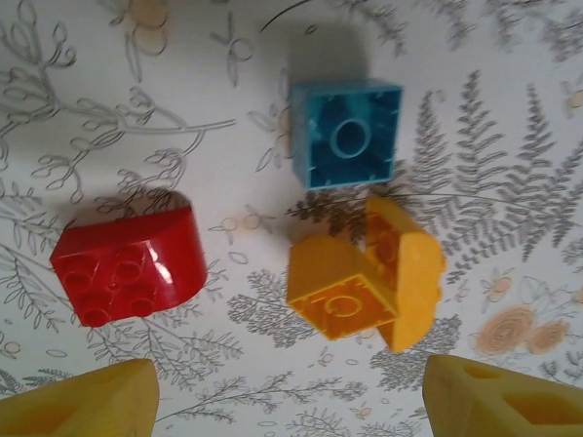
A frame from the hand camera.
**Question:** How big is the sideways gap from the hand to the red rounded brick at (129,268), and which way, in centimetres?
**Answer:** Left: 5.5 centimetres

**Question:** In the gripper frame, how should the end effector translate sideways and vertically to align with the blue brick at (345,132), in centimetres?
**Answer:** Right: 1.9 centimetres / up: 4.7 centimetres

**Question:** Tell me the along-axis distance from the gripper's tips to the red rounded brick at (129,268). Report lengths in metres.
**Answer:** 0.042 metres

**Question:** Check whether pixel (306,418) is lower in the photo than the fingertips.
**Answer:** Yes

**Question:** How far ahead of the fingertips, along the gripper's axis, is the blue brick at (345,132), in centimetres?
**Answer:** 5.9 centimetres

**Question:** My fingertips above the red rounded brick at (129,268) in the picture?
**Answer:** No

